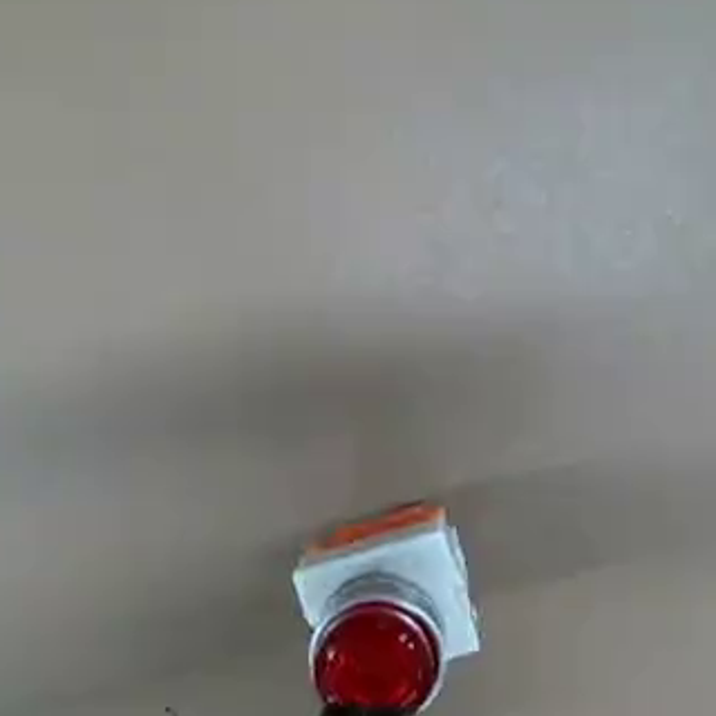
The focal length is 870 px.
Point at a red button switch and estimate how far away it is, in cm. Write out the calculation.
Position in the image: (377, 656)
Edge pixels: (316, 652), (439, 660)
Apparent size = sqrt((439 - 316)^2 + (660 - 652)^2) = 123 px
Physical size: about 2.4 cm
Depth = focal length * physical size / apparent size = 870 * 2.4 / 123 = 17.0 cm
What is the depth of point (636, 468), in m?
0.237
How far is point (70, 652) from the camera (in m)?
0.251
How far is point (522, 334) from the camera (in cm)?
23.2
